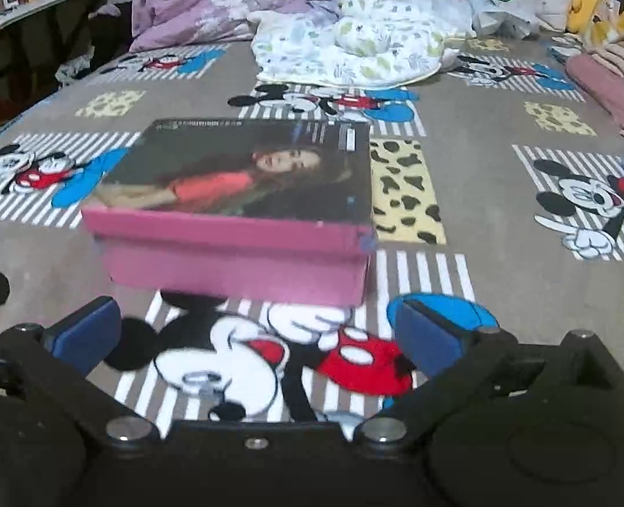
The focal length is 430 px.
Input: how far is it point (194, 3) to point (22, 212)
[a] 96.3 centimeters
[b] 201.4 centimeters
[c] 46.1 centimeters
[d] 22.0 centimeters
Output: [a]
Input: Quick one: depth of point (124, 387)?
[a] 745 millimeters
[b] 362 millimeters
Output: [b]
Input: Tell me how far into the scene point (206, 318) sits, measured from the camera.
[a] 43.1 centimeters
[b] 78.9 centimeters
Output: [a]
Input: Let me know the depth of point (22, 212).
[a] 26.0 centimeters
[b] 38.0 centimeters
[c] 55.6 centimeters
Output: [c]
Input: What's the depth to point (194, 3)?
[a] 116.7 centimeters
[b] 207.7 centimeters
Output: [a]
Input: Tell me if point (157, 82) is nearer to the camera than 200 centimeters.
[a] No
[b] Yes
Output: [b]
